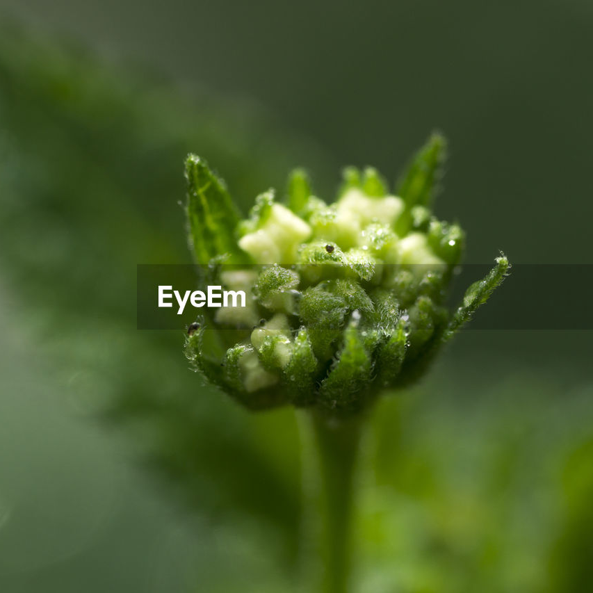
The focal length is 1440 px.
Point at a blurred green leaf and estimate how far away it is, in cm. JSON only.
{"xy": [99, 222], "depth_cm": 6.7}
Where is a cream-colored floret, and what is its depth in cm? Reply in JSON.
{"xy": [277, 237], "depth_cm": 4.8}
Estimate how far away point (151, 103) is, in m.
0.07
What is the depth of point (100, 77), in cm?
6.5
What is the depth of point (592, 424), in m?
0.06
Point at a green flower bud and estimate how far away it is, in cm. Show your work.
Pixel: (327, 287)
Edge pixels: (188, 329), (502, 257)
Apparent span = √((502 − 188)² + (329 − 257)²) = 322 px
True span ≈ 1.1 cm
Depth = focal length × true span ÷ apparent span = 1440 × 1.1 ÷ 322 = 4.9 cm
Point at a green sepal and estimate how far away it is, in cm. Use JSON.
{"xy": [210, 215], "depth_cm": 4.8}
